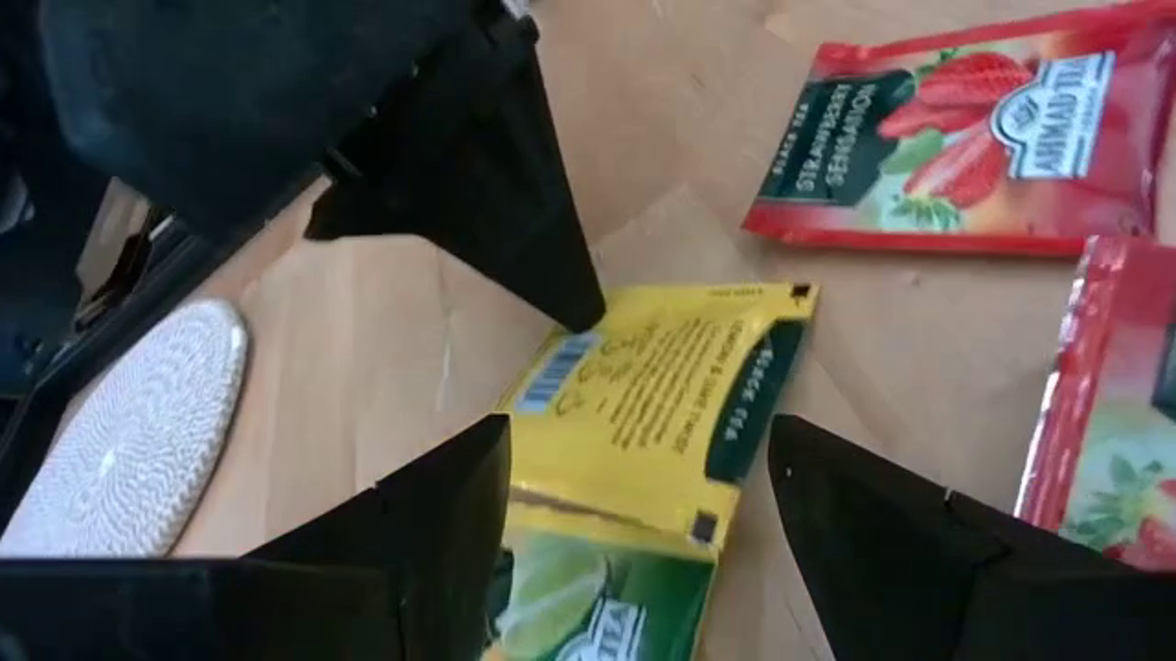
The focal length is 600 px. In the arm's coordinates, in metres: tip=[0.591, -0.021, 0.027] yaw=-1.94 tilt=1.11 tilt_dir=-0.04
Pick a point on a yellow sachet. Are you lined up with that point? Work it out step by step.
Yellow sachet: pixel (664, 397)
Where the gripper would land, going straight down: (694, 476)
Error right in the picture ≈ -0.005 m
Error up in the picture ≈ 0.022 m
Picture right, in the arm's axes = (cos(yaw), sin(yaw)) = (cos(-1.94), sin(-1.94)) = (-0.361, -0.933)
Picture up, in the arm's axes = (-sin(yaw), cos(yaw)) = (0.933, -0.361)
Move = error right × picture right + error up × picture up = -0.005 × (-0.361, -0.933) + 0.022 × (0.933, -0.361) = (0.022, -0.003) m
New position = tip + move = (0.591, -0.021) + (0.022, -0.003) = (0.613, -0.024) m
Length of the move = √(0.022² + (-0.003)²) = 0.022 m
Lined up (within 0.02 m)? 0.022 ≥ 0.02, so no
